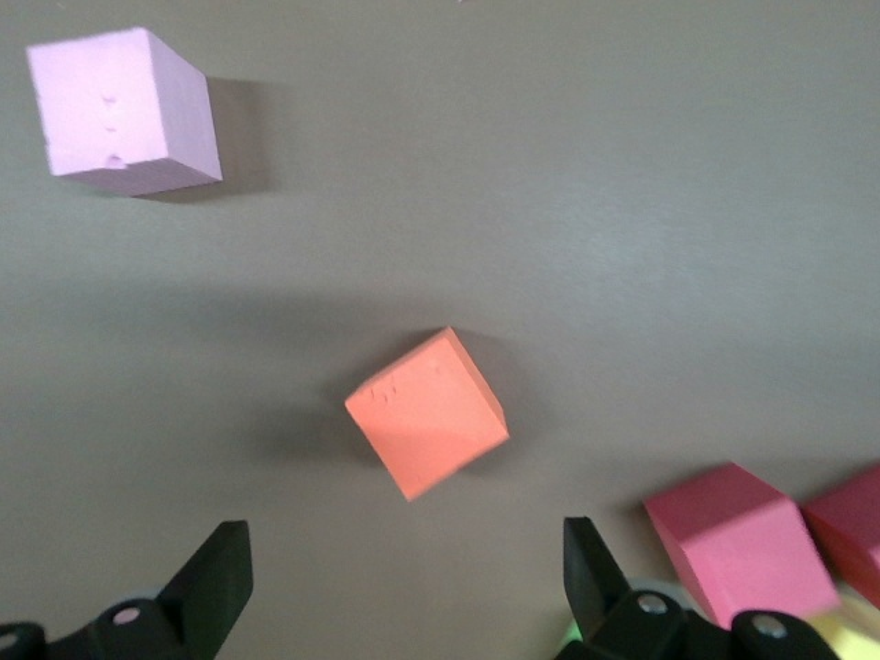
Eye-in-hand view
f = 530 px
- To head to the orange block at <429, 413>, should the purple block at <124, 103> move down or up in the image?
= down
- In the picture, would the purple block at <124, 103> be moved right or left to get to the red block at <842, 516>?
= right
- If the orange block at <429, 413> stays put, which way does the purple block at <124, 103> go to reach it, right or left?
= right
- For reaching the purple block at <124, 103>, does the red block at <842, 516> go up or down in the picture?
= up
